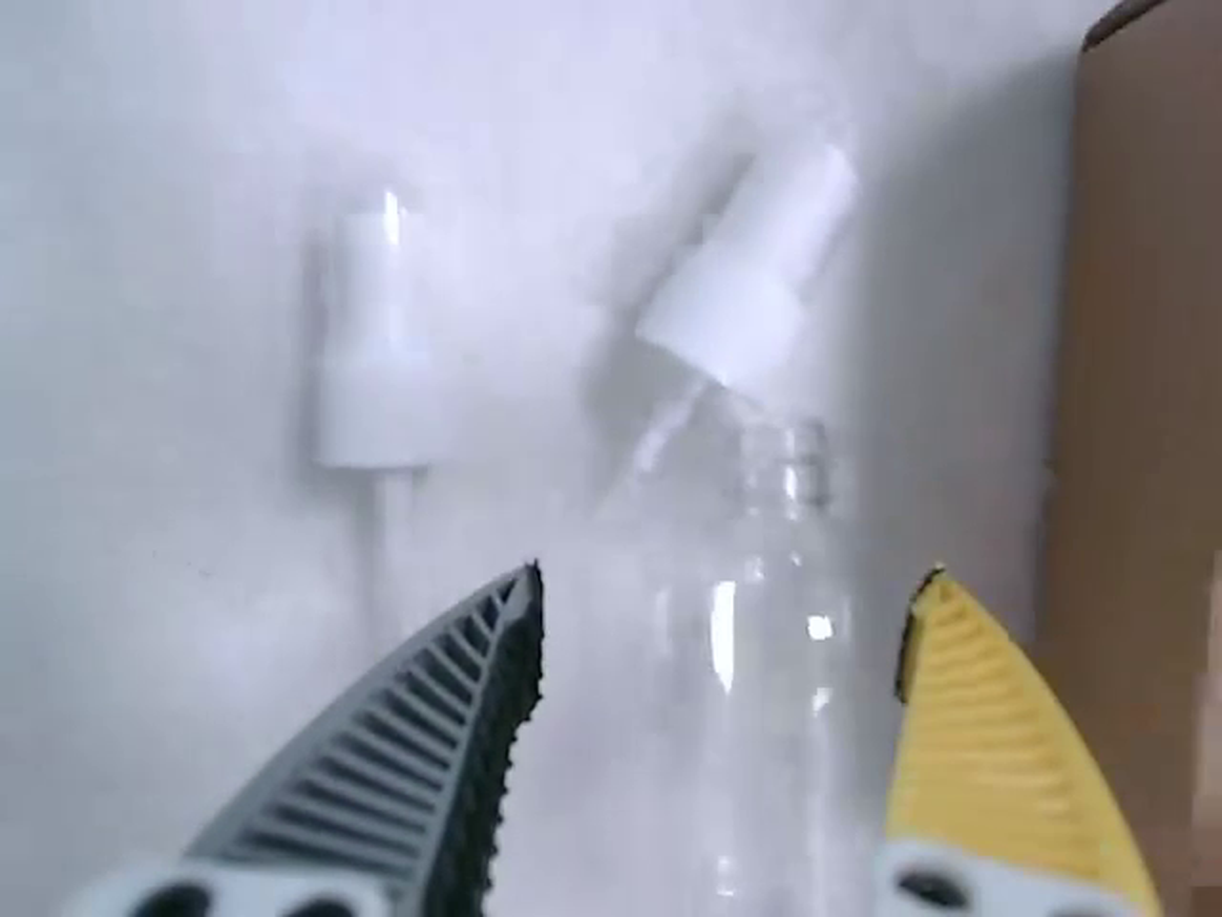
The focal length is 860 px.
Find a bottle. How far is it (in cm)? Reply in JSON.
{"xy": [757, 688], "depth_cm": 16.0}
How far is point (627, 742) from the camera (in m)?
0.162
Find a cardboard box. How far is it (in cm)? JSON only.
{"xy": [1135, 505], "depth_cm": 12.6}
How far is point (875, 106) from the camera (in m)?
0.145
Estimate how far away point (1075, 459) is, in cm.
14.4
